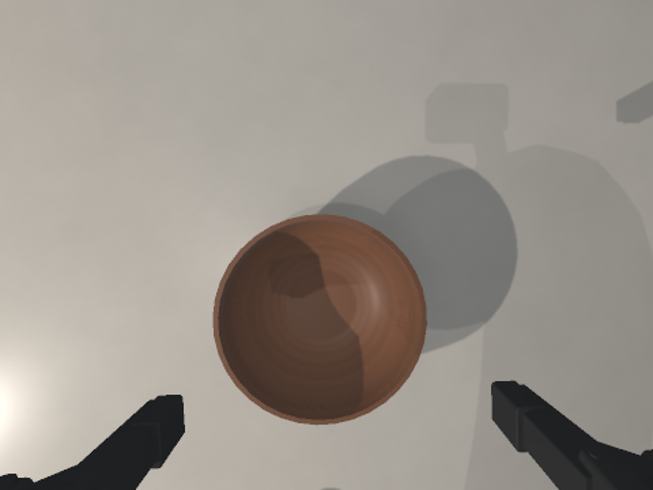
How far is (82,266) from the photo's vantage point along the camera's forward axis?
11.47 inches

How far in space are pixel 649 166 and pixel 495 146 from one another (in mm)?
110

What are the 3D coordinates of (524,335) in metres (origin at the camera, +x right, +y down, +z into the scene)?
(0.140, 0.064, 0.299)

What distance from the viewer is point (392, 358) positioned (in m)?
0.270

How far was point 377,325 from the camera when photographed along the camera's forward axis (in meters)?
0.287

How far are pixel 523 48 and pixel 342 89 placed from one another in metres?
0.125

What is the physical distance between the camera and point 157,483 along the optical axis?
303 mm

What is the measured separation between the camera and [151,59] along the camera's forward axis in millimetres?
282

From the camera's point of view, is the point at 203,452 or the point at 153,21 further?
the point at 203,452

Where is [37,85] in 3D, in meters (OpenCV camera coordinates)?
(-0.185, -0.102, 0.282)

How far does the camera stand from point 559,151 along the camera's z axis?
0.951 feet

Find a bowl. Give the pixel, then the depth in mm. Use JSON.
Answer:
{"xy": [320, 319], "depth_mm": 292}

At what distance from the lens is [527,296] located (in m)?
0.297

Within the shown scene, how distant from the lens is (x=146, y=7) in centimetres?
27.9

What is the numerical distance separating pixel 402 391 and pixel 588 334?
139 mm

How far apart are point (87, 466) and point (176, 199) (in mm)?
207
